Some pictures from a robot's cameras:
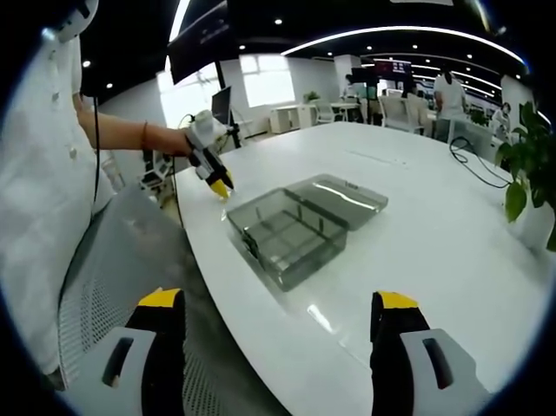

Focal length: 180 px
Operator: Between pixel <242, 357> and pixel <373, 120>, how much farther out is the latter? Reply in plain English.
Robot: The distance from the camera to pixel <373, 120> exceeds that to pixel <242, 357> by 312.1 centimetres.
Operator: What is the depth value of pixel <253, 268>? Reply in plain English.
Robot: Pixel <253, 268> appears at a camera distance of 25.4 centimetres.
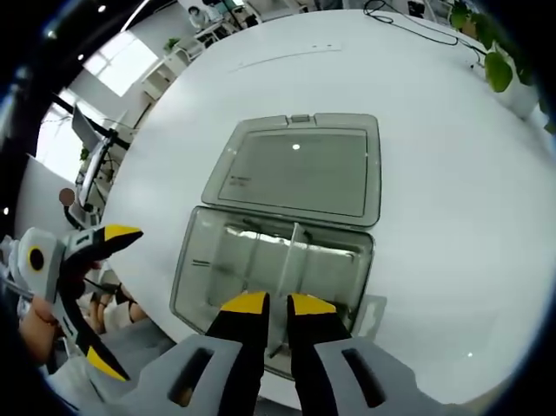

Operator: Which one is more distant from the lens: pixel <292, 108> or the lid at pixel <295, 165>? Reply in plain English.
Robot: Between pixel <292, 108> and the lid at pixel <295, 165>, the more distant from the lens is pixel <292, 108>.
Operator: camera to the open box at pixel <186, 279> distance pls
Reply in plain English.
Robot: The distance between the lens and the open box at pixel <186, 279> is 16.1 centimetres.
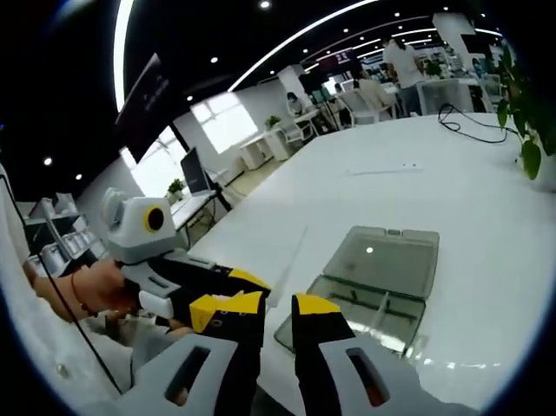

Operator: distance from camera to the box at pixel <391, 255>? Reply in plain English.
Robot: Along the camera's viewing axis, the box at pixel <391, 255> is 23.8 centimetres out.
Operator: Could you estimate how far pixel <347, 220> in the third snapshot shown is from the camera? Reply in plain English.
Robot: The scene depth at pixel <347, 220> in the third snapshot shown is 39.1 centimetres.
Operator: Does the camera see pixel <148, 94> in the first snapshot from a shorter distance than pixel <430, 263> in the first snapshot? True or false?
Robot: False
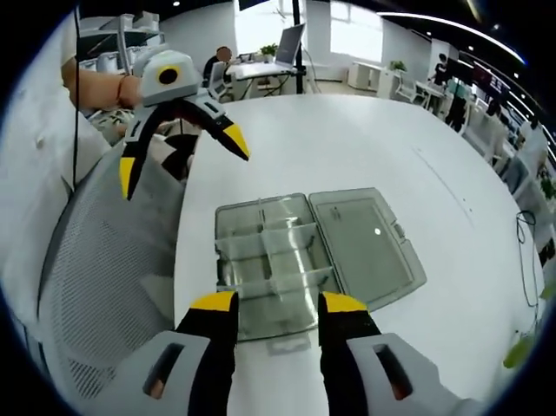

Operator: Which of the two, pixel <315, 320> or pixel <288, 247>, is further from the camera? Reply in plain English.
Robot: Between pixel <315, 320> and pixel <288, 247>, the one lying at greater depth is pixel <288, 247>.
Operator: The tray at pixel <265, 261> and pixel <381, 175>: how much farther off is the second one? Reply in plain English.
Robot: From the viewpoint, pixel <381, 175> is farther than the tray at pixel <265, 261> by approximately 9.6 centimetres.
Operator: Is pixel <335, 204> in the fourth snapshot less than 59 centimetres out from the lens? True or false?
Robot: True
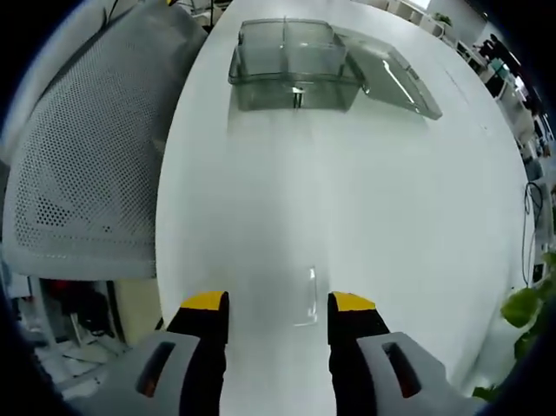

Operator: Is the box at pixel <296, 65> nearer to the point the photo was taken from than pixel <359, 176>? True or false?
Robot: False
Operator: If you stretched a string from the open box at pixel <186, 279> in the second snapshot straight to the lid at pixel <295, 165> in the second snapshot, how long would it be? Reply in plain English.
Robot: The distance from the open box at pixel <186, 279> in the second snapshot to the lid at pixel <295, 165> in the second snapshot is 15.8 centimetres.
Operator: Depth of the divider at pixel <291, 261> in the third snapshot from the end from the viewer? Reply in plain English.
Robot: From the lens, the divider at pixel <291, 261> in the third snapshot from the end is about 37.9 centimetres away.
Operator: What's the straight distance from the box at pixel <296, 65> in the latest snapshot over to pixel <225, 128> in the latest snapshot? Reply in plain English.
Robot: The straight-line distance between the box at pixel <296, 65> in the latest snapshot and pixel <225, 128> in the latest snapshot is 12.7 centimetres.
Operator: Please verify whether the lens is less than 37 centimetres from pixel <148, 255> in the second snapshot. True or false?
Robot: True
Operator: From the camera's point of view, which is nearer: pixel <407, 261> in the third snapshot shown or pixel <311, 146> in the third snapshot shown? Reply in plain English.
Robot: Between pixel <311, 146> in the third snapshot shown and pixel <407, 261> in the third snapshot shown, the nearer to the camera turns out to be pixel <407, 261> in the third snapshot shown.
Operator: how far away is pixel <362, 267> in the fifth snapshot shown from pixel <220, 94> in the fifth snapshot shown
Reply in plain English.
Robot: Going straight from pixel <220, 94> in the fifth snapshot shown to pixel <362, 267> in the fifth snapshot shown covers 22.0 centimetres.
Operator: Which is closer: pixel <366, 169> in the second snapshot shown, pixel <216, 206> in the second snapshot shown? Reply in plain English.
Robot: When pixel <366, 169> in the second snapshot shown and pixel <216, 206> in the second snapshot shown are compared by distance to the camera, the closer is pixel <366, 169> in the second snapshot shown.
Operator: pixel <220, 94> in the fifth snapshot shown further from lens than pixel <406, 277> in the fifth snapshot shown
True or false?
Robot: True
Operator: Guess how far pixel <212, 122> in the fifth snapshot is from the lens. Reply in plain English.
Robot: Pixel <212, 122> in the fifth snapshot sits 15.8 centimetres from the camera.
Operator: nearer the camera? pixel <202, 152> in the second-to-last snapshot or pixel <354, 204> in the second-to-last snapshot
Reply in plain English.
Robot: Weighing pixel <202, 152> in the second-to-last snapshot against pixel <354, 204> in the second-to-last snapshot for camera distance, the nearer is pixel <354, 204> in the second-to-last snapshot.
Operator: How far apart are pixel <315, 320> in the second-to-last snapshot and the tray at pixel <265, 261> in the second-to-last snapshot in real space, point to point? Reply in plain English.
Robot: Pixel <315, 320> in the second-to-last snapshot and the tray at pixel <265, 261> in the second-to-last snapshot sit about 9.6 centimetres from each other.
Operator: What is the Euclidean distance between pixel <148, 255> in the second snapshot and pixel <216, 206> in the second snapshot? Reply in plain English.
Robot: The actual distance between pixel <148, 255> in the second snapshot and pixel <216, 206> in the second snapshot is close to 20.5 centimetres.
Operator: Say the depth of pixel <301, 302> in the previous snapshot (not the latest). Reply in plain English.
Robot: Pixel <301, 302> in the previous snapshot (not the latest) has a depth from the camera of 19.0 centimetres.
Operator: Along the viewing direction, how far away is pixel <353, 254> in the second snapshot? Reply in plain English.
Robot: Looking through the camera, pixel <353, 254> in the second snapshot is about 14.6 centimetres away.
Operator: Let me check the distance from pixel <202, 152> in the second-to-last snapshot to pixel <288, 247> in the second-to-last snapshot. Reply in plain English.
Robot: The distance separating pixel <202, 152> in the second-to-last snapshot and pixel <288, 247> in the second-to-last snapshot is roughly 32.0 centimetres.
